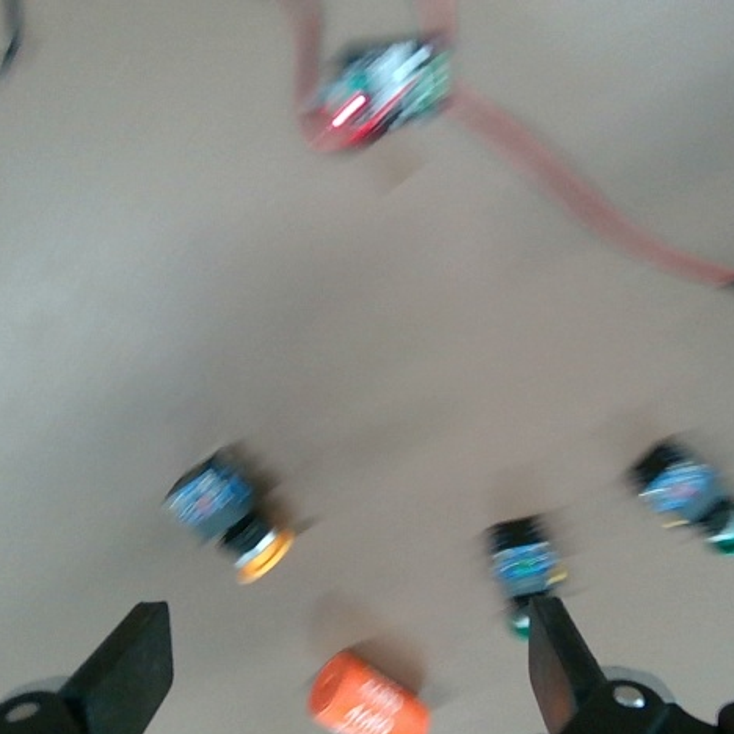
* **fingers to the orange cylinder forward along the approach axis:** 24.8 centimeters
* **Cam view up-or-down from the gripper's centerline for the orange cylinder:** down
